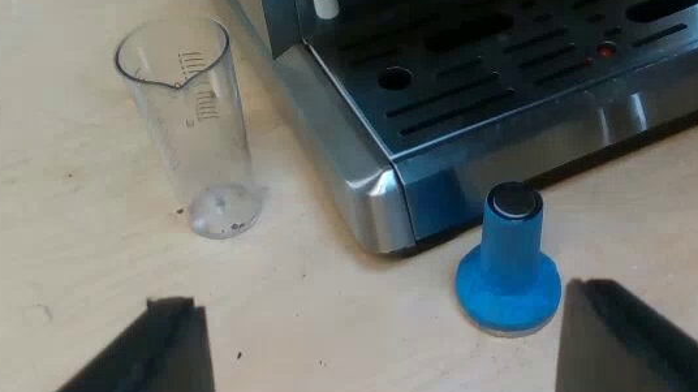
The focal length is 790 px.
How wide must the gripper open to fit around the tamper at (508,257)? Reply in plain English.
Roughly 4.3 cm.
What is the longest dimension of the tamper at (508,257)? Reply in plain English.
Roughly 7.2 cm at its longest.
